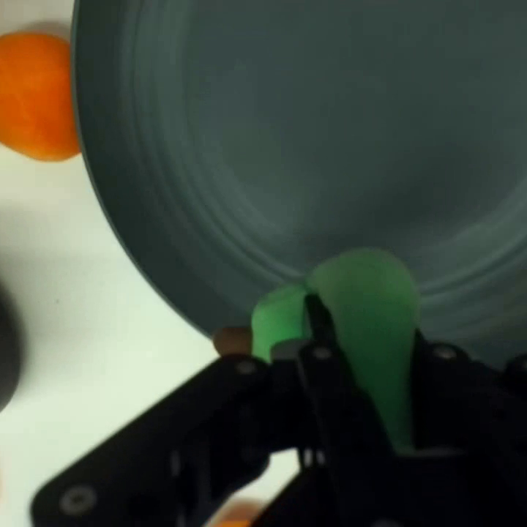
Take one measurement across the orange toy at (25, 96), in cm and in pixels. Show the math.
Actual size ≈ 5.3 cm
Endpoints: (19, 32), (32, 156)
Size in pixels = √((32 − 19)² + (156 − 32)²) = 125 px
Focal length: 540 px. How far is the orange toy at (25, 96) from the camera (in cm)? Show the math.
Depth = focal length × actual size / size in pixels = 540 × 5.3 / 125 = 22.9 cm
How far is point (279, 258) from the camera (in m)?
0.261
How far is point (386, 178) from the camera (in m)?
0.241
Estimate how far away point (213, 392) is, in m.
0.111
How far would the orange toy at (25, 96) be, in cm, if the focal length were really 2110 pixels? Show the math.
Depth = focal length × actual size / size in pixels = 2110 × 5.3 / 125 = 89.5 cm
